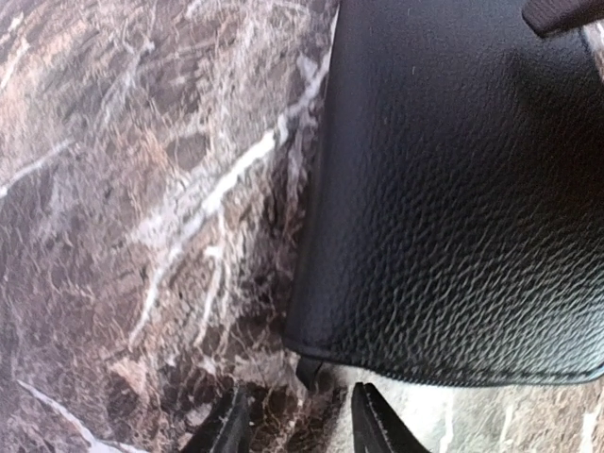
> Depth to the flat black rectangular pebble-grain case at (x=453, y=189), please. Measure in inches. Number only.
3.2
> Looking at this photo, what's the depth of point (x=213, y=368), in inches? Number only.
4.0
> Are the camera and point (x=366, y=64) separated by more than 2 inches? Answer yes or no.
yes
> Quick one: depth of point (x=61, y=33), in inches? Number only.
4.8
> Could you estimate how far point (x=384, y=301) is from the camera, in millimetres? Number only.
76
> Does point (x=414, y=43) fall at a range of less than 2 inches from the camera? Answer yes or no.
no
